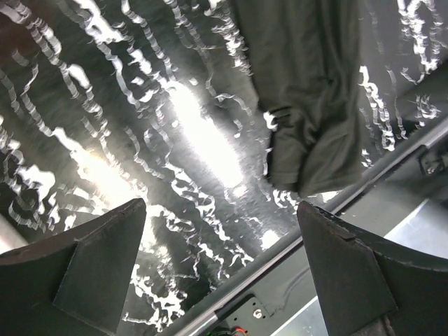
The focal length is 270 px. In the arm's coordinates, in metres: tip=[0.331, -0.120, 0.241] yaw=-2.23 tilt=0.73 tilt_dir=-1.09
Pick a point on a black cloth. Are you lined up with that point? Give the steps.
Black cloth: pixel (302, 42)
Spot straight below the gripper: (161, 149)
Offset right in the picture ≈ 0.200 m
Offset up in the picture ≈ 0.149 m
Picture right, in the arm's axes = (cos(yaw), sin(yaw)) = (cos(-2.23), sin(-2.23)) = (-0.612, -0.790)
Picture up, in the arm's axes = (-sin(yaw), cos(yaw)) = (0.790, -0.612)
Move = offset right × picture right + offset up × picture up = 0.200 × (-0.612, -0.790) + 0.149 × (0.790, -0.612) = (-0.005, -0.249) m
Goal = tip + move = (0.331, -0.120) + (-0.005, -0.249) = (0.326, -0.369) m
Length of the move = √((-0.005)² + (-0.249)²) = 0.249 m
Lined up (within 0.02 m)? 0.249 ≥ 0.02, so no
